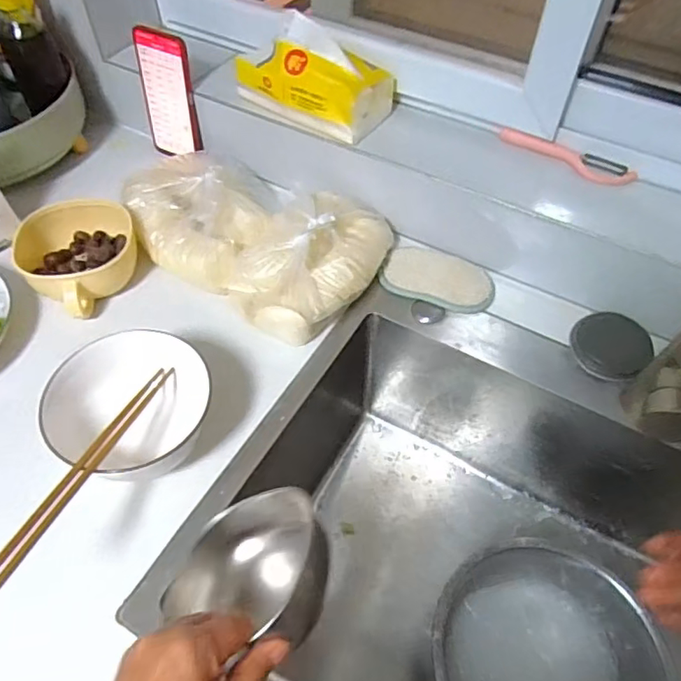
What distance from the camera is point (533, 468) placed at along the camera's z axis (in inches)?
26.76

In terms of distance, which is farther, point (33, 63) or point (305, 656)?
point (305, 656)

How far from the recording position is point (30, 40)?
2.227ft

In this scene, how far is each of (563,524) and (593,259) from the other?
327 millimetres

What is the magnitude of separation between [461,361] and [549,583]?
273 mm

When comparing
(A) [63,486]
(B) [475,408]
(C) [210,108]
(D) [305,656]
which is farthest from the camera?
(D) [305,656]

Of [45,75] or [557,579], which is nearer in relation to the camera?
[557,579]

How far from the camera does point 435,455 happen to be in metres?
0.737

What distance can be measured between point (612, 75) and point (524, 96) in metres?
0.095

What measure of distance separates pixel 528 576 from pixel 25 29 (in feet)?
2.902

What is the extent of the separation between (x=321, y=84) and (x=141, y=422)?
1.335 feet

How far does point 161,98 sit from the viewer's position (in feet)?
2.377

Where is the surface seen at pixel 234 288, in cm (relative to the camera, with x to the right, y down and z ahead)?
(-11.5, -5.6, 59.7)

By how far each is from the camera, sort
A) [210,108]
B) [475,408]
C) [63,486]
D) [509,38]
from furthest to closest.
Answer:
[210,108]
[475,408]
[509,38]
[63,486]

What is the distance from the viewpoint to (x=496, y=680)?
57.6cm

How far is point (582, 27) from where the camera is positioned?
0.525m

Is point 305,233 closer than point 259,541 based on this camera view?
No

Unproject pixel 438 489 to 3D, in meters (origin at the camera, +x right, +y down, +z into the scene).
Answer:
(0.127, 0.194, 0.716)

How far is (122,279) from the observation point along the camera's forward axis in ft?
2.063

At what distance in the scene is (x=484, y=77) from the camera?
615 mm

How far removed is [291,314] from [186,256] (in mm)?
147

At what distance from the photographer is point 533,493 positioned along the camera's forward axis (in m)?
0.702

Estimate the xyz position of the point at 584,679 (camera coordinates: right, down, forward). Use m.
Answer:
(0.252, 0.350, 0.568)
